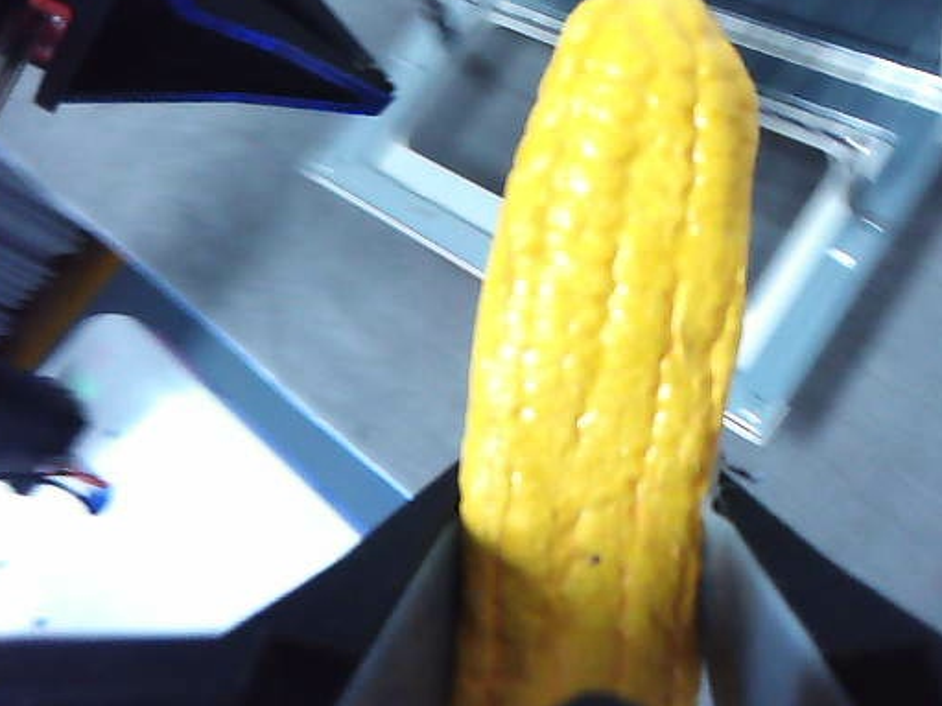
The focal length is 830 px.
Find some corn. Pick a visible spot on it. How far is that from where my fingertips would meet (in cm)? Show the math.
Where the fingertips would meet: pixel (583, 482), depth ≈ 13.4 cm
Corn: pixel (605, 345), depth ≈ 10.3 cm
Ahead = object depth − fingertip depth = 10.3 − 13.4 = -3.1 cm
Right of the fingertips ≈ 0.3 cm
Down from the fingertips ≈ -2.3 cm
Distance = √(ahead² + right² + down²) = √((-3.1)² + 0.3² + (-2.3)²) = 3.9 cm
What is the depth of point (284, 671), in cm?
6.3
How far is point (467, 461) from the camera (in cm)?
10.9
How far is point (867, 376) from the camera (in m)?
0.368
